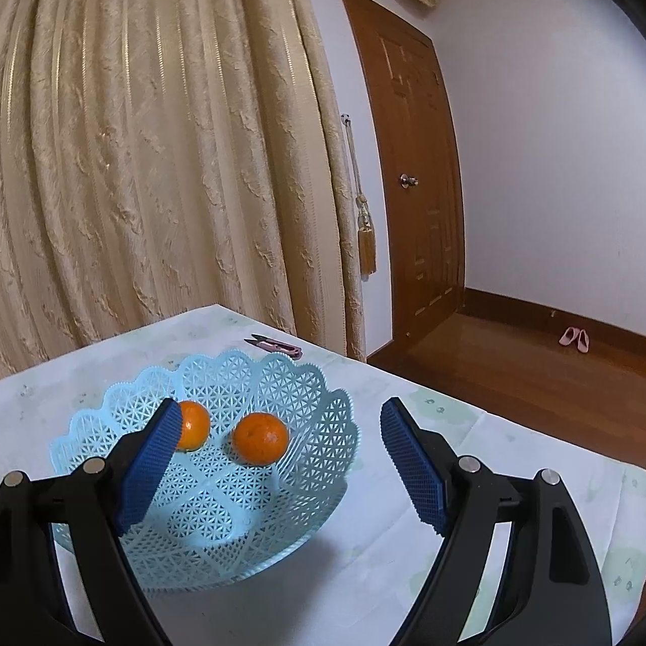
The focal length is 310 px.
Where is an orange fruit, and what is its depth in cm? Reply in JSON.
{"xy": [261, 438], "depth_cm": 20.3}
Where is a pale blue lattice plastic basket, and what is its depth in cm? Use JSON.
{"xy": [219, 520], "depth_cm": 16.7}
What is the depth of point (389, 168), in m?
1.25
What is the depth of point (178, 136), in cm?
65.5
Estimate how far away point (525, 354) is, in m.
1.40
